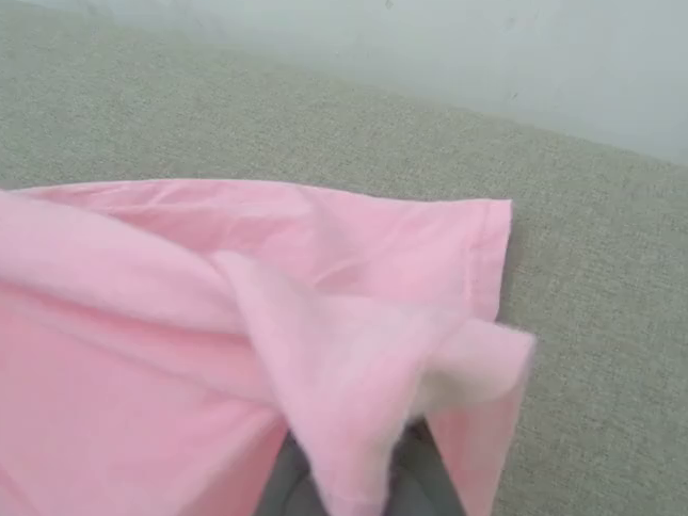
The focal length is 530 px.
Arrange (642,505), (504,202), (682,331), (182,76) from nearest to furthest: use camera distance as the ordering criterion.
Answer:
(642,505)
(682,331)
(504,202)
(182,76)

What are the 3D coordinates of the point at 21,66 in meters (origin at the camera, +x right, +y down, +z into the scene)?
(-0.253, -0.150, 0.425)

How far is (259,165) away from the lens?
325 mm

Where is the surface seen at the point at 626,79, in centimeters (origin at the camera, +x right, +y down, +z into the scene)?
(22.2, -14.0, 41.2)

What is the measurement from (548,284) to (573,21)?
0.808 feet

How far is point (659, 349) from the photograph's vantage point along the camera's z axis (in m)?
0.23

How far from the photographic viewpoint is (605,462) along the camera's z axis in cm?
20.5

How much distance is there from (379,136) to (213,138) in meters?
0.11

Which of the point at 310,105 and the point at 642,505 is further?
the point at 310,105

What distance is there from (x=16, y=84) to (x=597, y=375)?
440mm

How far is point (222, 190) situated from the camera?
299 millimetres

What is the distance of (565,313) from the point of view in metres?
0.25

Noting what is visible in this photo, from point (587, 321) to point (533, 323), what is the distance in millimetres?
26

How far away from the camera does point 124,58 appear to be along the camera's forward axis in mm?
426

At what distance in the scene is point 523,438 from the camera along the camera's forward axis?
21.2 cm

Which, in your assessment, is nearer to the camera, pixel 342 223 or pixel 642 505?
pixel 642 505

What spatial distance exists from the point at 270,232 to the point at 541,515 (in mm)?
180

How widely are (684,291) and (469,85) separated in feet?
0.97

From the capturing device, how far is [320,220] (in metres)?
0.28

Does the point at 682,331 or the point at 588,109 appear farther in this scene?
the point at 588,109

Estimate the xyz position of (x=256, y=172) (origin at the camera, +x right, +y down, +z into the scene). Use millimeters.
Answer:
(-52, -51, 321)

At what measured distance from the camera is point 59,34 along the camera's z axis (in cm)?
46.4

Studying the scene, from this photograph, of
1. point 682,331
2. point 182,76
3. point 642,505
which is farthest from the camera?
point 182,76
